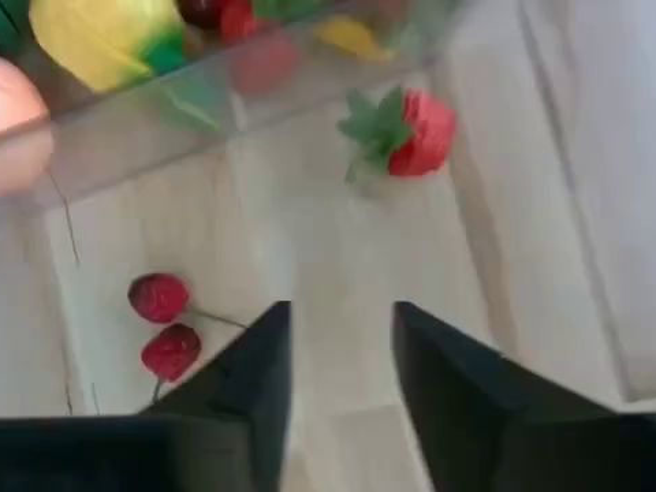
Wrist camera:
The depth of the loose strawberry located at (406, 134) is seventeen centimetres.
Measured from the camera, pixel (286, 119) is nineteen centimetres away.
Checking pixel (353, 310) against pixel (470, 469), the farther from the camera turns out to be pixel (353, 310).
